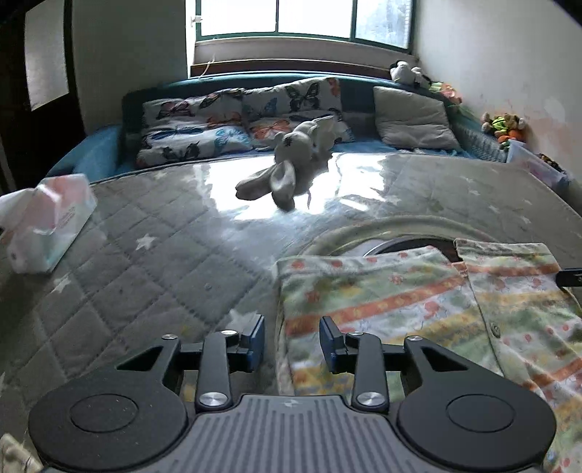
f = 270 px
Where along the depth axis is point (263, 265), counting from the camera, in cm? 21.8
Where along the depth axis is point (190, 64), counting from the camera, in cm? 130.7
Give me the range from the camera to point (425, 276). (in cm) 21.4
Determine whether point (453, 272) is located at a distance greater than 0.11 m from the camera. Yes
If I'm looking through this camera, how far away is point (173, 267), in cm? 21.2
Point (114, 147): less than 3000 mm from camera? Yes
